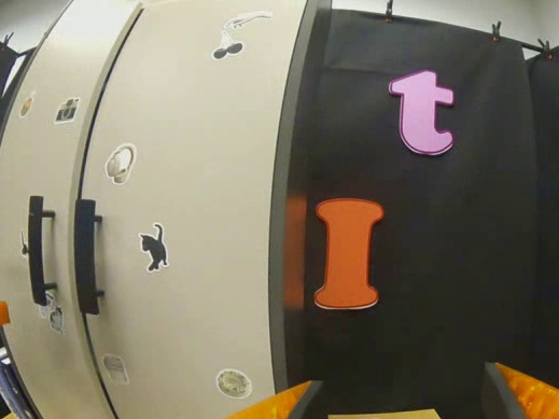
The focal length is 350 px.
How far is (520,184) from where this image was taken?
2.958ft

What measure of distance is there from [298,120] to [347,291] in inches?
23.19

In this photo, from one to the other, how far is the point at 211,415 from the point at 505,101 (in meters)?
1.285

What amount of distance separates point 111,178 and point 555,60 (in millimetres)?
1357

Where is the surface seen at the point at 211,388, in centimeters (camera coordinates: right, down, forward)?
(-11.2, 26.4, 40.7)

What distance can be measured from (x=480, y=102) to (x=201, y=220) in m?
1.025

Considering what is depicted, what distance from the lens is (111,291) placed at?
1.343 feet

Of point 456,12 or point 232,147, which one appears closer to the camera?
point 232,147

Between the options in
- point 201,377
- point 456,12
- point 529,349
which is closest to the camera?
point 201,377

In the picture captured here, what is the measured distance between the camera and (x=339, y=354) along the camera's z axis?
886mm

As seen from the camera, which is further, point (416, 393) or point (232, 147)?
point (416, 393)

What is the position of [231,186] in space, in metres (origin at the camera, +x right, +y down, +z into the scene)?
(-0.063, -0.032, 0.435)

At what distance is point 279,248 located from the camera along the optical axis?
43.7 cm

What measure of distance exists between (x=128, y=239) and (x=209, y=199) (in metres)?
0.123

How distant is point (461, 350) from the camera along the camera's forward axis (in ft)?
2.816

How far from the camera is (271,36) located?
45.6 cm

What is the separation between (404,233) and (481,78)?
717mm

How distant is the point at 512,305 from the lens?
2.797ft

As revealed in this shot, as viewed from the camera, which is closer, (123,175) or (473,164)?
(123,175)

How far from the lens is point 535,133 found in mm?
927

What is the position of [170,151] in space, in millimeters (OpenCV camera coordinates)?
(-146, -84, 430)

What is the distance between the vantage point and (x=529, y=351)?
0.822 meters

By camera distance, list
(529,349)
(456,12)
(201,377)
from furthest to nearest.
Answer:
1. (456,12)
2. (529,349)
3. (201,377)
